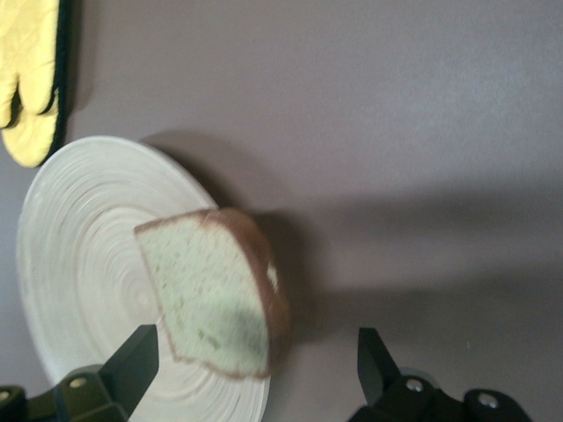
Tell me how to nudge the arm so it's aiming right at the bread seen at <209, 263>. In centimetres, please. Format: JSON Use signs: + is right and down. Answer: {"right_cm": -3.6, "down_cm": -2.1}
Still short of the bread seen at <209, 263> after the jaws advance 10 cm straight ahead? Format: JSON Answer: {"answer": false}
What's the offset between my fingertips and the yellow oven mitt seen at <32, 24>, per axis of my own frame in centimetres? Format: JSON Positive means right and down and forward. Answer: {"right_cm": -21.9, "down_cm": -21.5, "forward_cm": 17.6}
